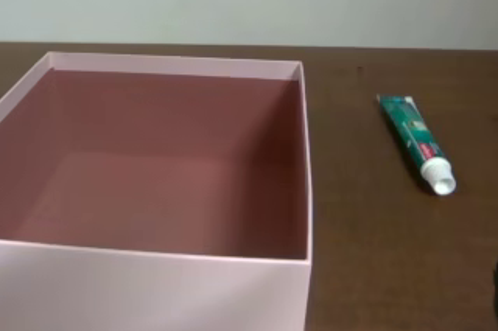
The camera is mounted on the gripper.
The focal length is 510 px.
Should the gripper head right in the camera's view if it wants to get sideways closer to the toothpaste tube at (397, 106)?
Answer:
yes
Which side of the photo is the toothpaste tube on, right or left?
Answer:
right
